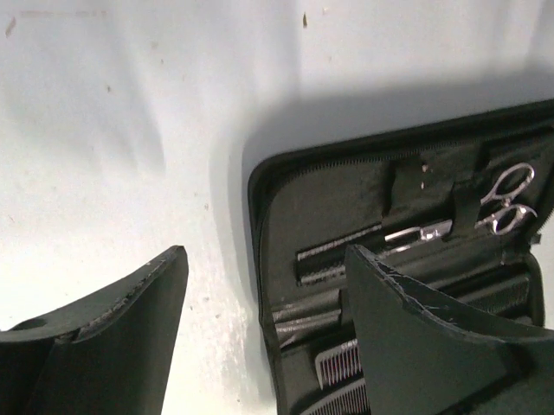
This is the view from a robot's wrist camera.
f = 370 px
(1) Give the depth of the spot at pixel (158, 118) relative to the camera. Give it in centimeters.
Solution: 15.5 cm.
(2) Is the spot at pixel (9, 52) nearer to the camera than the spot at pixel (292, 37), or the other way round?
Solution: The spot at pixel (9, 52).
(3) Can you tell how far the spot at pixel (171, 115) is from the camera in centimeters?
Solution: 15.6 cm.
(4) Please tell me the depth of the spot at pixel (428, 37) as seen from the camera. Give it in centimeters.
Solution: 18.8 cm.
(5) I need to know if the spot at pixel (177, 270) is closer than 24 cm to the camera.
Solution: Yes.
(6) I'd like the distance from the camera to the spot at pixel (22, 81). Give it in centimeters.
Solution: 13.2 cm.
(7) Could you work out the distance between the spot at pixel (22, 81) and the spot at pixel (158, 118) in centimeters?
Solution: 4.9 cm.
